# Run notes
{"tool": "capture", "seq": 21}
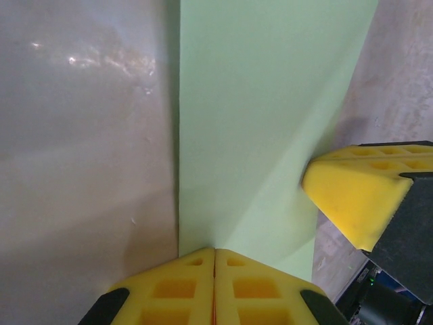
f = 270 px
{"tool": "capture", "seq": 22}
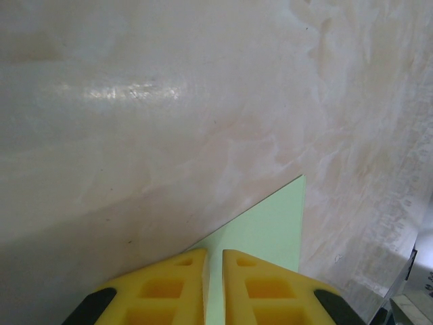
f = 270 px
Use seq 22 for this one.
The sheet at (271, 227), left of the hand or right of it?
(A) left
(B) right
B
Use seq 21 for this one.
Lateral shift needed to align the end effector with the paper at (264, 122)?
1.6 centimeters to the right.
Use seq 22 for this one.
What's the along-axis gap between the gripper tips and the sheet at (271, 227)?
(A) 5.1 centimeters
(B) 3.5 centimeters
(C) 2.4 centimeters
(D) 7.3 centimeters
C
